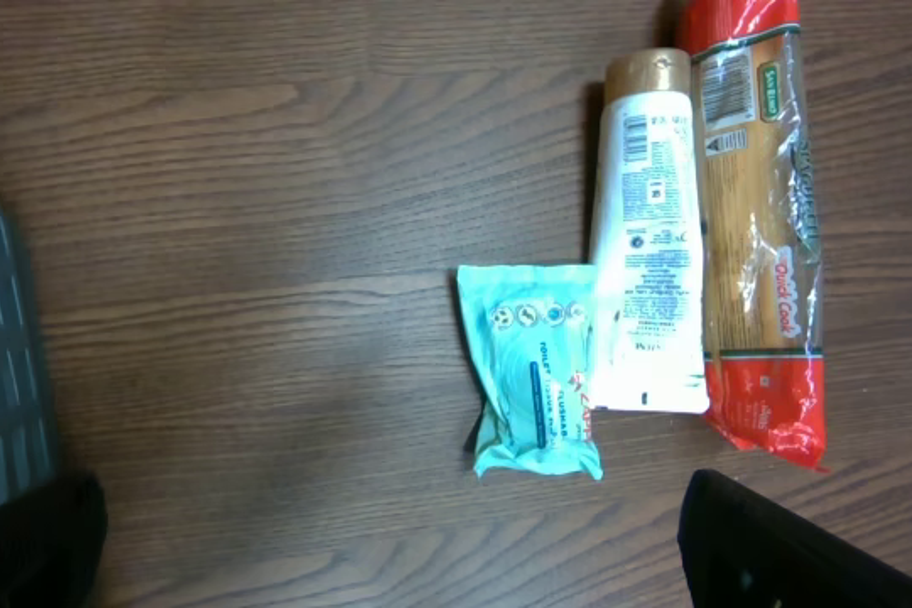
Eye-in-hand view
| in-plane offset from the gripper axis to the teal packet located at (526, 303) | 0.083 m right, 0.069 m down. |
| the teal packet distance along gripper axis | 0.221 m. |
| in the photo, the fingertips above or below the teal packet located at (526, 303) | Below. |
